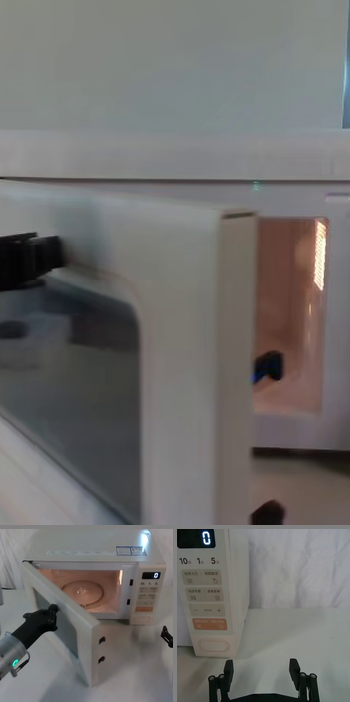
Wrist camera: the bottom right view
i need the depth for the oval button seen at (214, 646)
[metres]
0.259
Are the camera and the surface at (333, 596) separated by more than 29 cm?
yes
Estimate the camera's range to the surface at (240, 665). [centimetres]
27.3
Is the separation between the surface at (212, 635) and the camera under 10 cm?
no
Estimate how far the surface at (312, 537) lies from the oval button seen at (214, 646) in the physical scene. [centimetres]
47.7
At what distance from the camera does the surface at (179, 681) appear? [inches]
9.1
